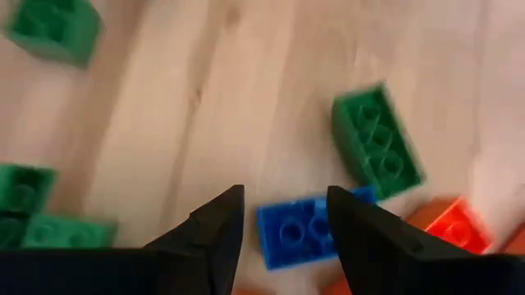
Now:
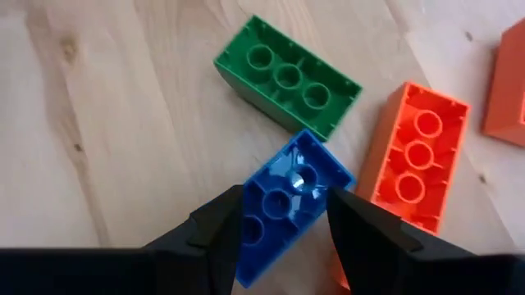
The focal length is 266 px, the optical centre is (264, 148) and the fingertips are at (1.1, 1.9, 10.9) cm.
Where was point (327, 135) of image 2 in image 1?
[385, 196]
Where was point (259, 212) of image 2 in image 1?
[306, 224]
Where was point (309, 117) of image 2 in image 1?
[379, 176]
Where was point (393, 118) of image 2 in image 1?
[432, 218]
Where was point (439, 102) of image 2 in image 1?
[471, 228]
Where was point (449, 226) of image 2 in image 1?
out of view
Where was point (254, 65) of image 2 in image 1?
[361, 116]
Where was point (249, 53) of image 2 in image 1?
[362, 107]
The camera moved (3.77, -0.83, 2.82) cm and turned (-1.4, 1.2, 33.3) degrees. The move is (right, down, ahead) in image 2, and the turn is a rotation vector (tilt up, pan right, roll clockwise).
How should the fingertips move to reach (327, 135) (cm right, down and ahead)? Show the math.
Same point in image 1: (385, 196)
Lens distortion: small
Without the rotation = (385, 196) rotated by (1.4, -1.2, -33.3) degrees = (383, 117)
Disparity in x = 383 - 327 = 56 px
Pixels from centre = 383 - 264 = 119 px
Depth = (focal length × move right - pixels from centre × move ahead) / disparity = (266 × 3.77 - 119 × 2.82) / 56 = (1002.82 - 335.58) / 56 = 667.24 / 56 = 11.9 cm
Right of the camera = (x - centre x) × depth / focal length = (327 - 264) × 11.9 / 266 = 2.8 cm
Down from the camera = (y - centre y) × depth / focal length = (135 - 148) × 11.9 / 266 = -0.6 cm
From the fingertips = (right, down, depth) - fingertips = (2.8, -0.6, 11.9) - (1.1, 1.9, 10.9) = (1.7, -2.5, 1.0) cm
Between the fingers? no
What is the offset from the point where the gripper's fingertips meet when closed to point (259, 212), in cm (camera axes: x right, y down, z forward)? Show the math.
Same point in image 1: (306, 224)
Lens distortion: small
Without the rotation = (306, 224) rotated by (1.4, -1.2, -33.3) degrees = (333, 184)
Disparity in x = 333 - 259 = 74 px
Pixels from centre = 333 - 264 = 69 px
Depth = (focal length × move right - pixels from centre × move ahead) / disparity = (266 × 3.77 - 69 × 2.82) / 74 = (1002.82 - 194.58) / 74 = 808.24 / 74 = 10.9 cm
Right of the camera = (x - centre x) × depth / focal length = (259 - 264) × 10.9 / 266 = -0.2 cm
Down from the camera = (y - centre y) × depth / focal length = (212 - 148) × 10.9 / 266 = 2.6 cm
From the fingertips = (right, down, depth) - fingertips = (-0.2, 2.6, 10.9) - (1.1, 1.9, 10.9) = (-1.3, 0.7, 0.0) cm
Between the fingers? yes
